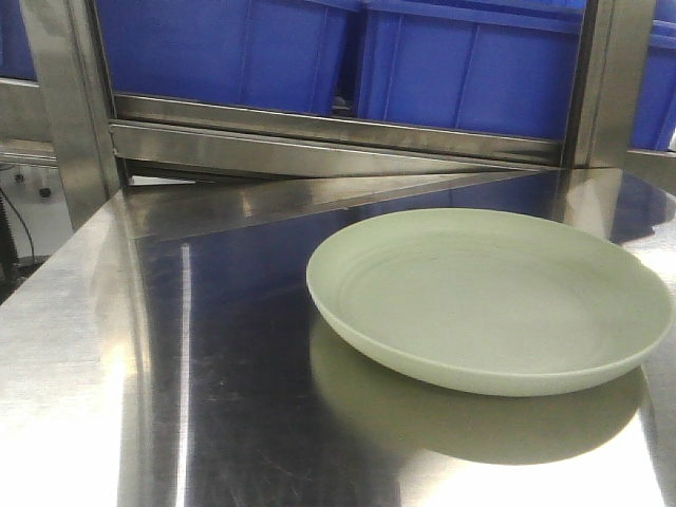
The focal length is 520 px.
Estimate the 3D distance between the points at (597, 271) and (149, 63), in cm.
60.2
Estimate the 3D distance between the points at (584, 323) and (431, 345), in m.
0.102
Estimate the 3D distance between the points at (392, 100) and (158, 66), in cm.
31.6
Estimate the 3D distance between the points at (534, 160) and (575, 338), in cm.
44.9
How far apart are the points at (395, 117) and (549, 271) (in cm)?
37.3
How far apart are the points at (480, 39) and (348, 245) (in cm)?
42.1
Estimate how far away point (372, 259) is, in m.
0.414
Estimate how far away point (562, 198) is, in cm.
71.0
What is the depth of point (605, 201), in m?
0.674
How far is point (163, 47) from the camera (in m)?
0.683
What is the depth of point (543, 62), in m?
0.691
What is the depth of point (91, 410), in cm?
27.1
